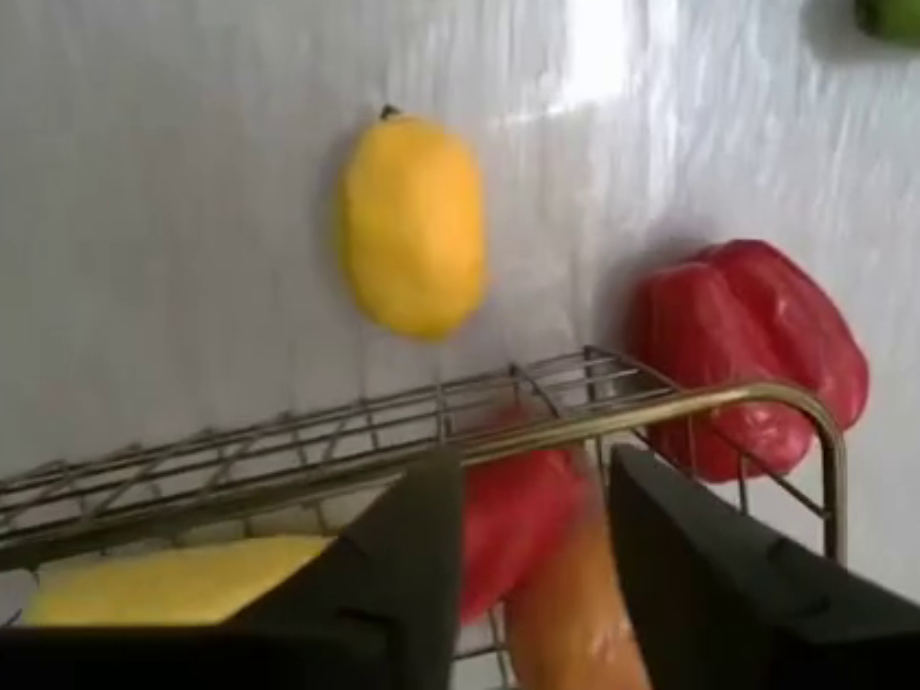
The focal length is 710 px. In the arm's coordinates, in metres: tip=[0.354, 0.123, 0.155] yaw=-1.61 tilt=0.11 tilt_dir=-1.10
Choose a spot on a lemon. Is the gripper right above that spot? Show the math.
Lemon: at (413, 225)
Where the gripper would land: (461, 298)
Gap right in the picture ≈ -0.015 m
Gap up in the picture ≈ 0.024 m
Picture right, in the arm's axes = (cos(yaw), sin(yaw)) = (cos(-1.61), sin(-1.61)) = (-0.039, -0.999)
Picture up, in the arm's axes = (-sin(yaw), cos(yaw)) = (0.999, -0.039)
Move = gap right × picture right + gap up × picture up = -0.015 × (-0.039, -0.999) + 0.024 × (0.999, -0.039) = (0.025, 0.014) m
Goal = tip + move = (0.354, 0.123) + (0.025, 0.014) = (0.379, 0.137) m
Distance to move = √(0.025² + 0.014²) = 0.029 m
Lined up (within 0.02 m)? 0.029 ≥ 0.02, so no
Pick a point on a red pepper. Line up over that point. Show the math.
Red pepper: at (514, 535)
Where the gripper would land: (461, 298)
Gap right in the picture ≈ 0.016 m
Gap up in the picture ≈ -0.074 m
Picture right, in the arm's axes = (cos(yaw), sin(yaw)) = (cos(-1.61), sin(-1.61)) = (-0.039, -0.999)
Picture up, in the arm's axes = (-sin(yaw), cos(yaw)) = (0.999, -0.039)
Move = gap right × picture right + gap up × picture up = 0.016 × (-0.039, -0.999) + (-0.074) × (0.999, -0.039) = (-0.075, -0.013) m
Goal = tip + move = (0.354, 0.123) + (-0.075, -0.013) = (0.279, 0.110) m
Distance to move = √((-0.075)² + (-0.013)²) = 0.076 m
Already lined up (within 0.02 m)? 0.076 ≥ 0.02, so no
